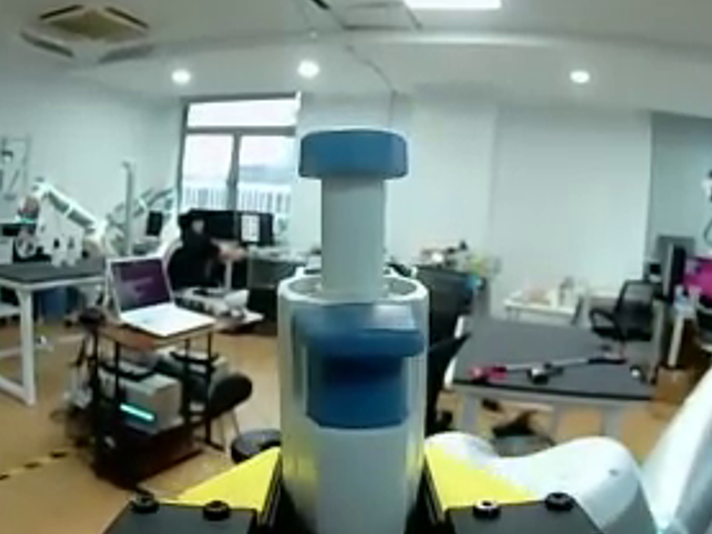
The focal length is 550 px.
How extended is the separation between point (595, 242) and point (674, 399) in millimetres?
1712

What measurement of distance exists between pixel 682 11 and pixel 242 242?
15.177 ft

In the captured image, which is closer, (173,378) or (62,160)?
(173,378)

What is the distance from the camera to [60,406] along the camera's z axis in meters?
2.782

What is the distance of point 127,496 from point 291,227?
3889 millimetres

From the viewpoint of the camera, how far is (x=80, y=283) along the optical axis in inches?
117.36

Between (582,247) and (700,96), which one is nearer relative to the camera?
(700,96)

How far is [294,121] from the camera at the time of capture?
5594mm

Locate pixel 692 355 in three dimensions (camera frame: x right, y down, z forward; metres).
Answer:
(2.879, 0.778, 4.003)

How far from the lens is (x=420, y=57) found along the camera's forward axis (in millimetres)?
4095

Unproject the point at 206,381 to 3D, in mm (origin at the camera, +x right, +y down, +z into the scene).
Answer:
(-723, 561, 2557)

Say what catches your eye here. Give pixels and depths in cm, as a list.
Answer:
- pipette (356, 353): 7.9 cm

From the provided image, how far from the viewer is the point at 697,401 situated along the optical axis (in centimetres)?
48.9

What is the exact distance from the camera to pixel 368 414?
80 mm

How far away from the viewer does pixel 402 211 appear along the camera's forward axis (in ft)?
17.211

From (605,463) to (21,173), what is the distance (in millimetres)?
5217

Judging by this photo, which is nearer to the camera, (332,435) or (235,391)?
(332,435)

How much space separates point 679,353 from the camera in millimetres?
4103
